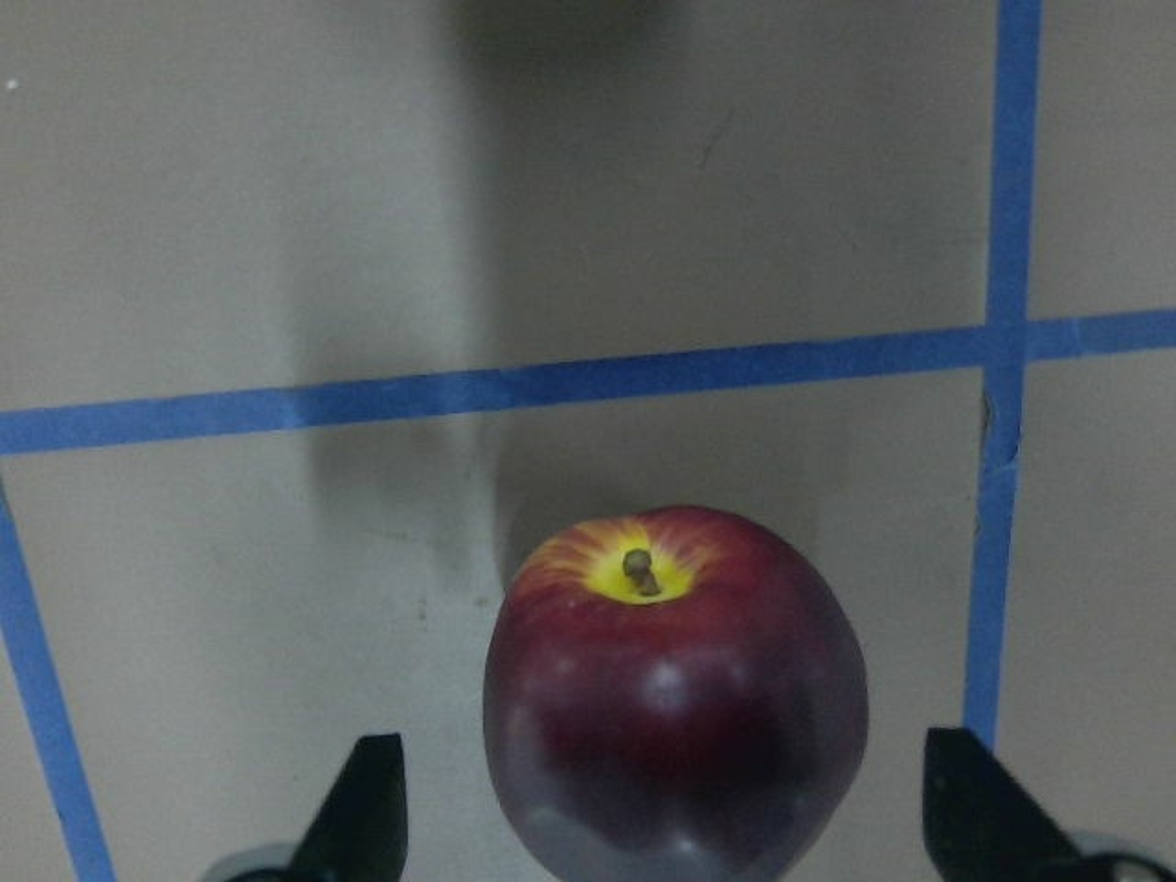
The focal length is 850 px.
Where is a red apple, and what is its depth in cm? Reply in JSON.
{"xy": [675, 693], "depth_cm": 15.5}
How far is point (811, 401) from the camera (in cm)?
20.6
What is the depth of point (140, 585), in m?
0.204
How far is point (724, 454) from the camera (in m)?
0.208
